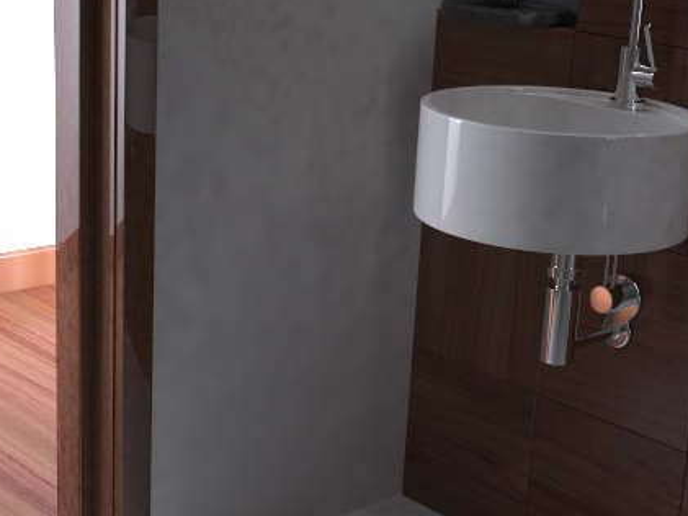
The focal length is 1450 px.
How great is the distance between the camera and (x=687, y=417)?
232cm

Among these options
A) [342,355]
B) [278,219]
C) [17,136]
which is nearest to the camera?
[278,219]

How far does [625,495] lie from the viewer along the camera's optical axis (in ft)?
8.01

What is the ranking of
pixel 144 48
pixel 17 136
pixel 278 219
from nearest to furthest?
1. pixel 144 48
2. pixel 278 219
3. pixel 17 136

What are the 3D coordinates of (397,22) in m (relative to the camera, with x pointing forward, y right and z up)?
(2.55, 0.09, 0.41)

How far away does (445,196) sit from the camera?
2075 millimetres

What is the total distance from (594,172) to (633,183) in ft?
0.20

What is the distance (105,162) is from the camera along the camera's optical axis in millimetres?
2258

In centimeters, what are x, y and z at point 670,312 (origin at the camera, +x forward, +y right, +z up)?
(232, 52, -9)

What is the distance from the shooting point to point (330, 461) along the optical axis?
2700mm

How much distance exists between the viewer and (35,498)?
9.00ft

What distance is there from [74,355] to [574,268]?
2.68 feet

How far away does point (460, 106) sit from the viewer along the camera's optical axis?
2.29 meters

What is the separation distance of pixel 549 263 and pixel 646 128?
25 centimetres

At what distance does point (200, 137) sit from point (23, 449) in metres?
0.97

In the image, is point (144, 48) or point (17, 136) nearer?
point (144, 48)

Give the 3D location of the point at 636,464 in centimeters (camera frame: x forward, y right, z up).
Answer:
(241, 49, -34)

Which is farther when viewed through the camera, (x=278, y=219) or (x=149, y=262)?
(x=278, y=219)

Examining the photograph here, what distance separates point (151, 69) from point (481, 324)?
797 mm

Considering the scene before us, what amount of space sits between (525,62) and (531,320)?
45cm

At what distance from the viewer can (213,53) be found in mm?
2290

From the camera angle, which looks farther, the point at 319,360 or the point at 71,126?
the point at 319,360

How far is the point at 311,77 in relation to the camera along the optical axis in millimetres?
2440
